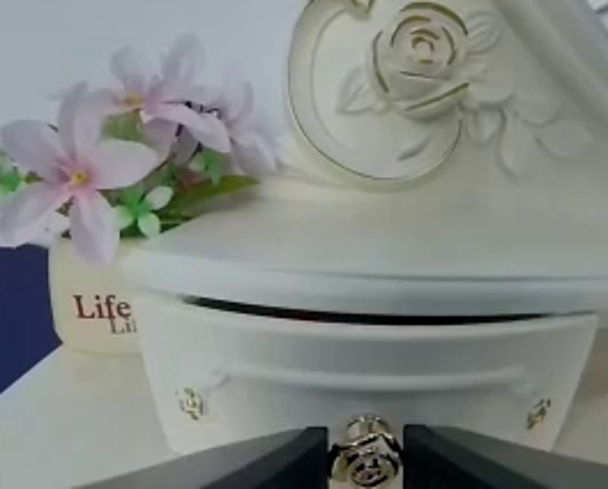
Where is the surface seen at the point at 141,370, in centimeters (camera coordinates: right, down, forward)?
(-9.8, 7.3, 19.6)

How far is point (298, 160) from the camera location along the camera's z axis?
22.4cm

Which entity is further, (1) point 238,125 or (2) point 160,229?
(1) point 238,125

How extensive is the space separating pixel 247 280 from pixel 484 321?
0.074m

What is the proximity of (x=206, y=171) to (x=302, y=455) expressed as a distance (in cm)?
15.2

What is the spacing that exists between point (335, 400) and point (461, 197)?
16.8 centimetres

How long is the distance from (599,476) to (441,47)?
0.207 meters

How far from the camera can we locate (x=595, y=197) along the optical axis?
0.199m

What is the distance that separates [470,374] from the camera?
0.324ft

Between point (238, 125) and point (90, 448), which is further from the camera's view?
point (238, 125)

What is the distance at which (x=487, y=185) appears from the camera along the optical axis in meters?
0.211

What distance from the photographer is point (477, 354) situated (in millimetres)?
98

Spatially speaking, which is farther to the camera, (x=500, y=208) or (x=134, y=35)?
(x=134, y=35)

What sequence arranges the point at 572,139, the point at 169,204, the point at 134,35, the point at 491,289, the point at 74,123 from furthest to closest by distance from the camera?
the point at 134,35, the point at 572,139, the point at 169,204, the point at 74,123, the point at 491,289

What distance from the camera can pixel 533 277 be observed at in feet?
0.315

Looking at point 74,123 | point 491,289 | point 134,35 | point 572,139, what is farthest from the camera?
point 134,35

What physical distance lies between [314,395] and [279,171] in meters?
0.158

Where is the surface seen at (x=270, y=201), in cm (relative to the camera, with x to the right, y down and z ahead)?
(-2.2, -2.8, 23.2)

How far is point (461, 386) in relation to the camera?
9.9 centimetres

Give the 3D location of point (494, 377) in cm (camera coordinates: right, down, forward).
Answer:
(6.1, 4.4, 9.8)

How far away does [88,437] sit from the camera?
148 millimetres

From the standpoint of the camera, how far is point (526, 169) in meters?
0.203

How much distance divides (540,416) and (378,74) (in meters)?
0.191
